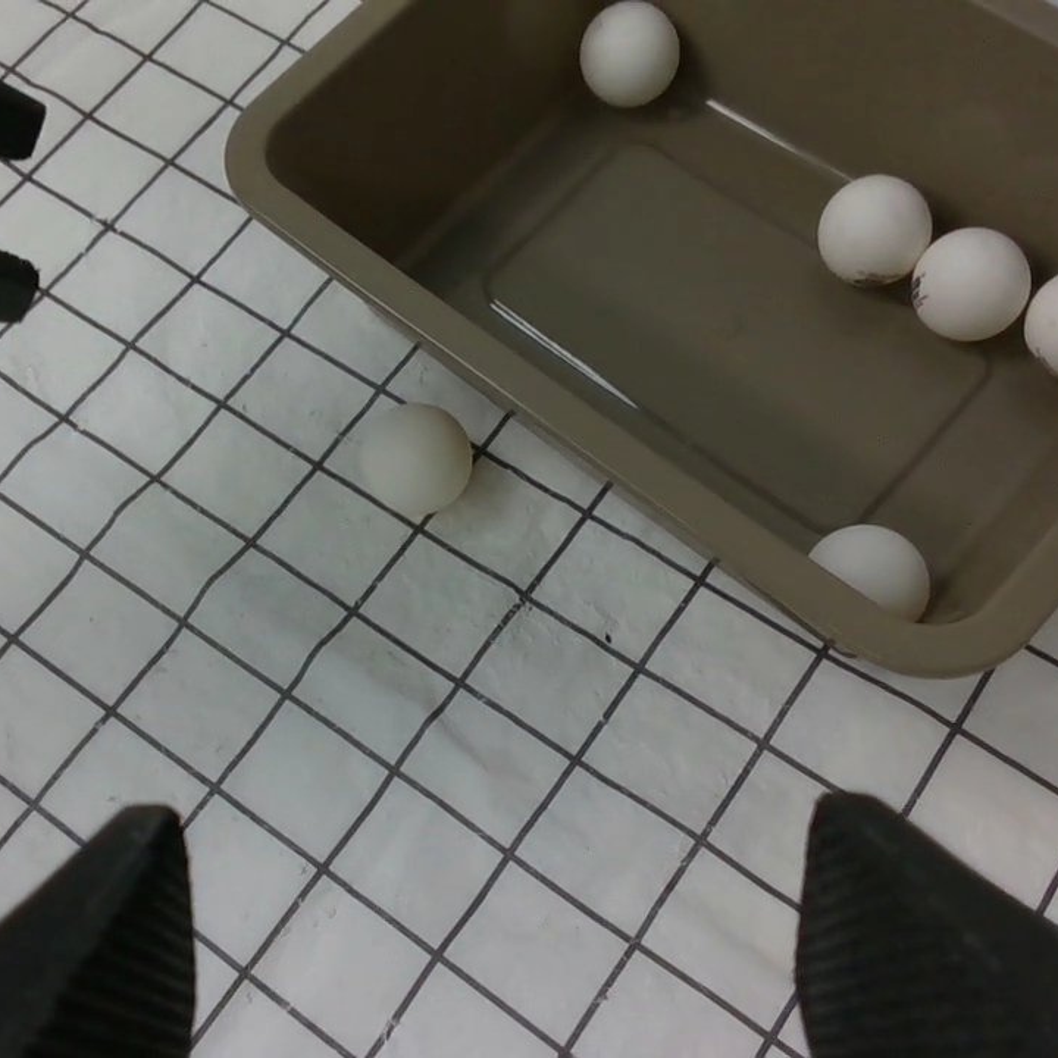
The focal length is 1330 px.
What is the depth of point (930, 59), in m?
0.477
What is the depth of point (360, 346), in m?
0.518
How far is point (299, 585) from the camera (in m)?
0.478
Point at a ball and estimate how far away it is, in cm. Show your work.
Pixel: (970, 269)
Edge pixels: (972, 228), (972, 341)
Apparent size = 341 - 228 = 113 px
Actual size ≈ 4.0 cm
Depth = focal length * actual size / apparent size = 1330 * 4.0 / 113 = 47.1 cm
